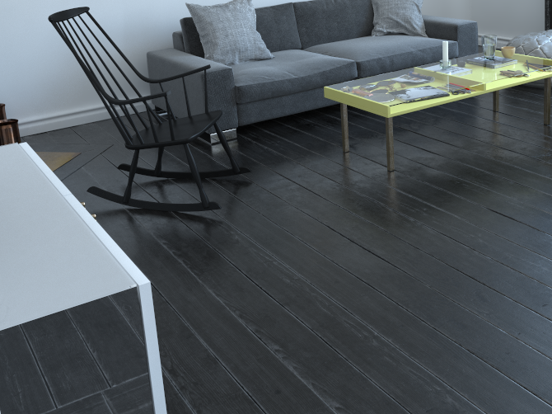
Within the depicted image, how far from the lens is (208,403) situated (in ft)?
7.63

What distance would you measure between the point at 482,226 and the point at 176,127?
63.3 inches

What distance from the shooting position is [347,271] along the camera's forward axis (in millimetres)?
3011

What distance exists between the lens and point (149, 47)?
5439 mm

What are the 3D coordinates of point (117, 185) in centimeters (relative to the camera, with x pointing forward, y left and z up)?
(411, 89, 12)

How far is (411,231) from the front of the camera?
3304 mm

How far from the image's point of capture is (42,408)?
1463 millimetres

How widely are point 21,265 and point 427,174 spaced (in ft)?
20.5

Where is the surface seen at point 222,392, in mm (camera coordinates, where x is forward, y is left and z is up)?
(2369, 167, -564)

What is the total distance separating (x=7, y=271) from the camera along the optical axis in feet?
28.7

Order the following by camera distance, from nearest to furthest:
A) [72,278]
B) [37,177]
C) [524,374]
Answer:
1. [524,374]
2. [72,278]
3. [37,177]

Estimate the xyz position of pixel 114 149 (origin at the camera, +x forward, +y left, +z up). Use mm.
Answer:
(4734, 1051, 372)

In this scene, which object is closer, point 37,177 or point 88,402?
point 88,402

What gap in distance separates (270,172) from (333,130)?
0.81m

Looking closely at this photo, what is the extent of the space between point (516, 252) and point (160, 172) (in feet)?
6.57

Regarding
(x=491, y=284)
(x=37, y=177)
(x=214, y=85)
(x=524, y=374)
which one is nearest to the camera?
(x=524, y=374)

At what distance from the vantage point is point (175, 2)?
542 cm

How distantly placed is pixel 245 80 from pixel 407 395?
282 centimetres

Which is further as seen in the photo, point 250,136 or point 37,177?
point 37,177

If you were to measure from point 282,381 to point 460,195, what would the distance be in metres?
1.64

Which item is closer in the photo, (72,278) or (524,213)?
(524,213)

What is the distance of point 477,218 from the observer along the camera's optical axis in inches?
133

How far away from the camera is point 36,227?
9.05 meters
